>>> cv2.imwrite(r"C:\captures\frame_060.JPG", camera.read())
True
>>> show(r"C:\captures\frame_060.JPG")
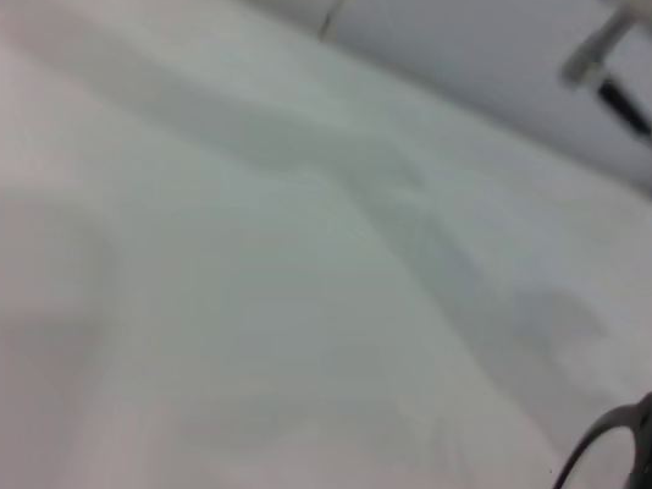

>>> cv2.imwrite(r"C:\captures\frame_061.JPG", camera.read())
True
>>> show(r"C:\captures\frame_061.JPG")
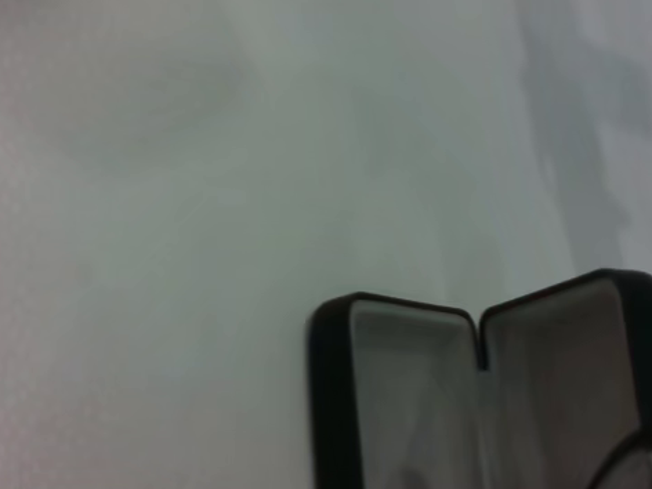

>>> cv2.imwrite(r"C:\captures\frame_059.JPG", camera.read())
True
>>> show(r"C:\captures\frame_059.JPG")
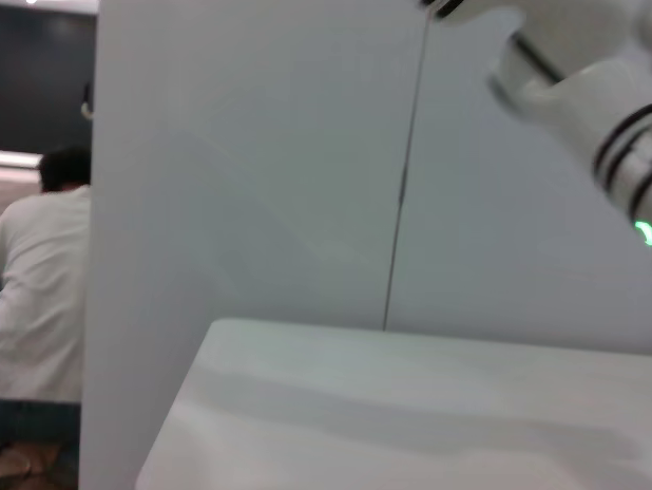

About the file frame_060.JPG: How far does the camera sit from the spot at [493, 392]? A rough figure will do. 0.37 m
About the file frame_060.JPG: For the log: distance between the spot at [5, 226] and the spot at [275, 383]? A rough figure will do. 0.12 m
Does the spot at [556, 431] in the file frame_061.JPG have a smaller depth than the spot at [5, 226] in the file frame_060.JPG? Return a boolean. True
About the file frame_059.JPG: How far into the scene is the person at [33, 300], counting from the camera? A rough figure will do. 1.20 m
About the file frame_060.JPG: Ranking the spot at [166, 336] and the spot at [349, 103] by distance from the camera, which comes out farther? The spot at [349, 103]
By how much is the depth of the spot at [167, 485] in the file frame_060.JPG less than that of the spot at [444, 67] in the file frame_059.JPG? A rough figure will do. 0.45 m
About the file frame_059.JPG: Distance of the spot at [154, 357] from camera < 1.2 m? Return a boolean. True
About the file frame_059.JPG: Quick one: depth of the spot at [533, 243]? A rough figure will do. 0.75 m
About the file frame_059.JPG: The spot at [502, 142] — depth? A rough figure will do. 0.72 m
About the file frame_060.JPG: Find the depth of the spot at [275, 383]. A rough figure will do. 0.30 m
